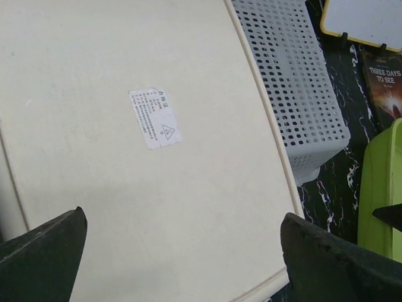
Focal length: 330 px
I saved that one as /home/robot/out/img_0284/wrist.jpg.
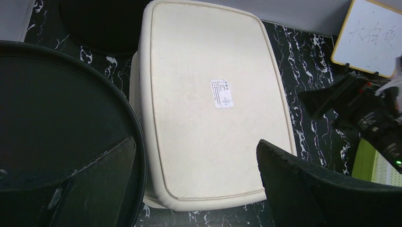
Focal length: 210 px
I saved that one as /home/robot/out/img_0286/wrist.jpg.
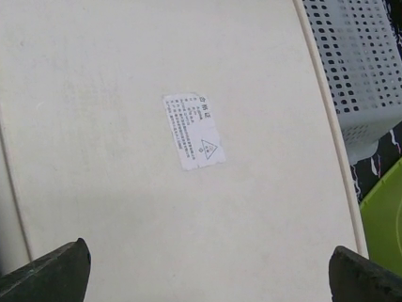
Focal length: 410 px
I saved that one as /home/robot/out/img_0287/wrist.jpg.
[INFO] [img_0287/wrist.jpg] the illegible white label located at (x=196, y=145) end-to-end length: 1.8 in
